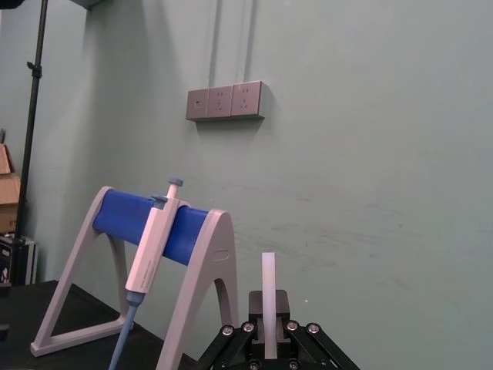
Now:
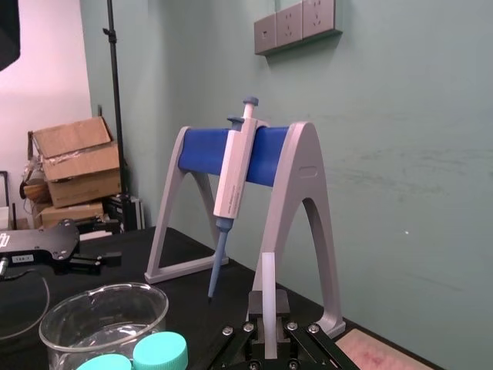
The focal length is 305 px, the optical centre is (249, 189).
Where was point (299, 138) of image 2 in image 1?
[216, 225]
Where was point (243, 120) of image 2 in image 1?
[166, 200]
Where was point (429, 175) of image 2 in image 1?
[326, 251]
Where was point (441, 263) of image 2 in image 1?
[333, 331]
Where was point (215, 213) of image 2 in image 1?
[127, 287]
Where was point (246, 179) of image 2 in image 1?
[163, 254]
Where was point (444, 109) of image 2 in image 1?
[339, 198]
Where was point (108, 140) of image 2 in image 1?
[7, 171]
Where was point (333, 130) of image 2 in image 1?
[250, 200]
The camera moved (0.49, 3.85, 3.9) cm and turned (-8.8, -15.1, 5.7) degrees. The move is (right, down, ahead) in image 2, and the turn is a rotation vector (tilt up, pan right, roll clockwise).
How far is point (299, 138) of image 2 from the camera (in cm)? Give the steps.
In image 1: (216, 225)
Lens distortion: small
Without the rotation = (216, 225) rotated by (8.8, 15.1, -5.7) degrees = (298, 177)
Disparity in y = 177 - 138 = 39 px
Pixels from centre = 177 - 189 = -12 px
Depth = (focal length * move down - pixels from centre * move ahead) / disparity = (305 * 3.85 - (-12) * 3.9) / 39 = (1174.25 - (-46.8)) / 39 = 1221.05 / 39 = 31.3 cm
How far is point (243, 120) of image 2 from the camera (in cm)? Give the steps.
In image 1: (166, 200)
Lens distortion: small
Without the rotation = (166, 200) rotated by (8.8, 15.1, -5.7) degrees = (247, 157)
Disparity in y = 157 - 120 = 37 px
Pixels from centre = 157 - 189 = -32 px
Depth = (focal length * move down - pixels from centre * move ahead) / disparity = (305 * 3.85 - (-32) * 3.9) / 37 = (1174.25 - (-124.8)) / 37 = 1299.05 / 37 = 35.1 cm
